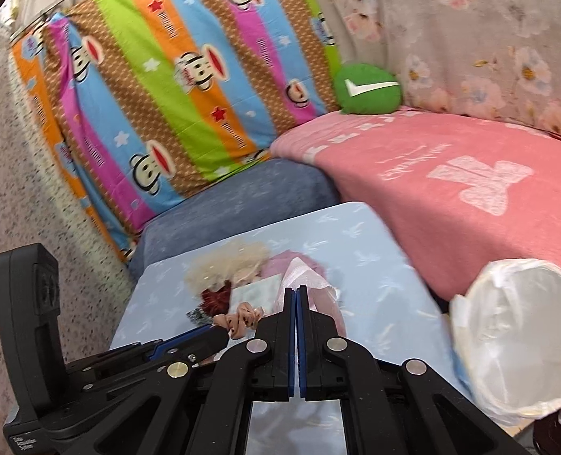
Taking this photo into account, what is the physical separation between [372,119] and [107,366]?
116.3 cm

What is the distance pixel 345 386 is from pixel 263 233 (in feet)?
1.859

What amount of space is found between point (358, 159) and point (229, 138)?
0.600 m

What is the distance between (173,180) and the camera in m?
0.995

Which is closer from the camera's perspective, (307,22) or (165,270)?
(165,270)

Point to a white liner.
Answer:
(529, 336)

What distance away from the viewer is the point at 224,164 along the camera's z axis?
1.085 m

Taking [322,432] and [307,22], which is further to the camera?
[307,22]

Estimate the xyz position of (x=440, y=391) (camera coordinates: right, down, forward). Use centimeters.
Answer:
(4.5, 4.7, 4.9)

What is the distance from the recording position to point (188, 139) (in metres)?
0.949

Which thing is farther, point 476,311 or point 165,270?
point 165,270

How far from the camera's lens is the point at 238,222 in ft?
2.617

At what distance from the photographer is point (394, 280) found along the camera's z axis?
14.70 inches

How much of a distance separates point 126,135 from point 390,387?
3.552 feet

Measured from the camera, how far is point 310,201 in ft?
2.853

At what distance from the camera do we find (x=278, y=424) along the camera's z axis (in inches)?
9.58

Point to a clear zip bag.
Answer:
[314,282]

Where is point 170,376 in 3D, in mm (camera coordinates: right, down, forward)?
(-34, 45, 61)

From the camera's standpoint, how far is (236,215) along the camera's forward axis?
0.805 meters
